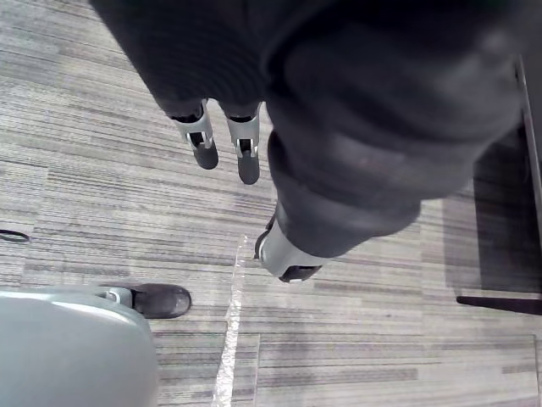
1. What is the true 3D distance from the spot at pixel (41, 236) to the spot at pixel (397, 248)? Measure in centimetres. Answer in JSON.
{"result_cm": 87.3}
2. Depth estimate for the spot at pixel (380, 153), please. Measure in centimetres. Answer in JSON.
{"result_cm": 6.1}
3. distance from camera to the spot at pixel (25, 379)? Measure in centimetres. Answer in JSON.
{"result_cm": 15.4}
4. How far from the spot at pixel (163, 231) is the spot at pixel (221, 41)? Measure in centimetres. Answer in JSON.
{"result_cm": 56.7}
